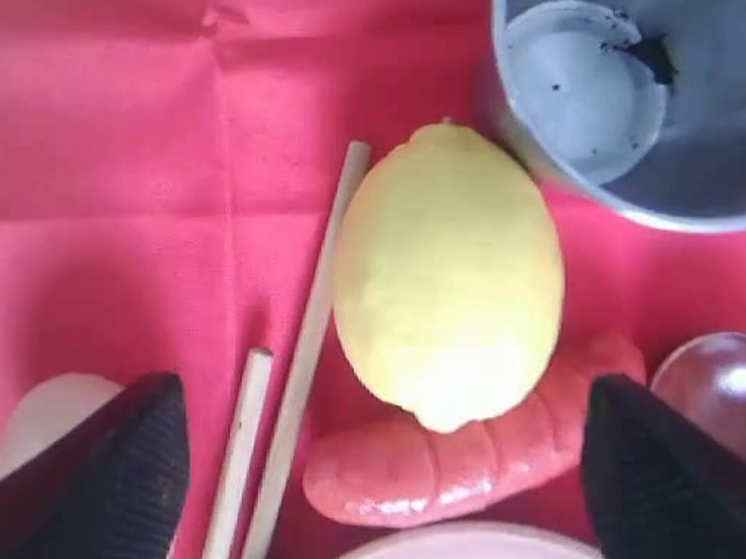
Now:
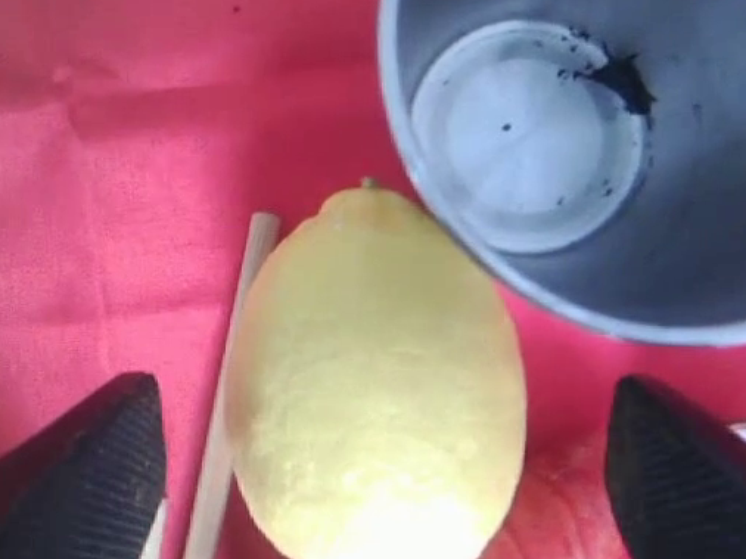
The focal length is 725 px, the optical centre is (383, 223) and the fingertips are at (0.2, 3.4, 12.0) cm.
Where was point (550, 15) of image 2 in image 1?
out of view
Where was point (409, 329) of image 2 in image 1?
[481, 224]
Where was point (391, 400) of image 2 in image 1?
[467, 273]
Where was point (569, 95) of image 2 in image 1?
[608, 64]
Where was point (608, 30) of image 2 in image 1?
[644, 12]
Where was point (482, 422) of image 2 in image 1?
[530, 297]
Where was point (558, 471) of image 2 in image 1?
[580, 357]
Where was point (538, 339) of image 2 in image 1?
[575, 250]
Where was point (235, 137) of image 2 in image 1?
[341, 80]
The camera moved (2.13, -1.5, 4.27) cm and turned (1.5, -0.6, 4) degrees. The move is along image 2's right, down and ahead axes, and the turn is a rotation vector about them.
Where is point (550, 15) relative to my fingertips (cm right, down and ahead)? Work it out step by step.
Match in image 1: out of view, so can't triangulate
Estimated depth ~ 16.3 cm
Right of the camera = (x - centre x) * depth / focal length = (550 - 383) * 16.3 / 725 = 3.8 cm
Down from the camera = (y - centre y) * depth / focal length = (15 - 223) * 16.3 / 725 = -4.7 cm
Offset = (right, down, depth) - fingertips = (3.8, -4.7, 16.3) - (0.2, 3.4, 12.0) = (3.6, -8.1, 4.3) cm
Between the fingers? no
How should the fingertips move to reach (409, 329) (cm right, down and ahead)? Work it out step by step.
Match in image 1: (481, 224)
Lens distortion: small
Without the rotation = (481, 224) rotated by (-1.5, 0.6, -4) degrees = (489, 236)
Shift in y = 236 - 329 = -93 px
Pixels from centre = 236 - 223 = 13 px
Depth = (focal length * move down - pixels from centre * move ahead) / shift = (725 * (-1.5) - 13 * 4.27) / (-93) = (-1087.5 - 55.51) / (-93) = -1143.01 / (-93) = 12.3 cm
Right of the camera = (x - centre x) * depth / focal length = (409 - 383) * 12.3 / 725 = 0.4 cm
Down from the camera = (y - centre y) * depth / focal length = (329 - 223) * 12.3 / 725 = 1.8 cm
Offset = (right, down, depth) - fingertips = (0.4, 1.8, 12.3) - (0.2, 3.4, 12.0) = (0.2, -1.6, 0.3) cm
Between the fingers? maybe
